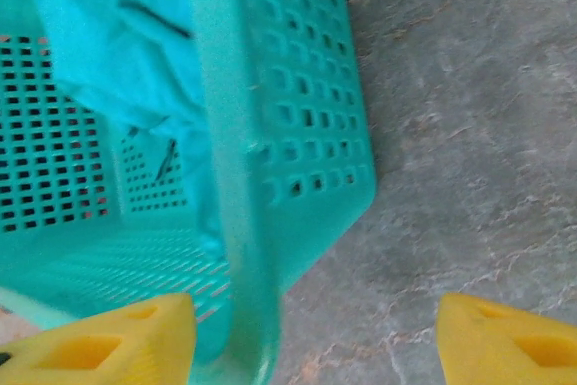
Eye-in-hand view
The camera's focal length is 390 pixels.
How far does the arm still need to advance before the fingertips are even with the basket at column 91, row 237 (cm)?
21.0 centimeters ahead.

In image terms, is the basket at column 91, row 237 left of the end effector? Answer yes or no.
yes

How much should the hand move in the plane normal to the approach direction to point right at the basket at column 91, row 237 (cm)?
Go 19.7 centimeters left and 13.5 centimeters down.

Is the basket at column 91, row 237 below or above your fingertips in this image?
In the image, the basket at column 91, row 237 is above the fingertips.

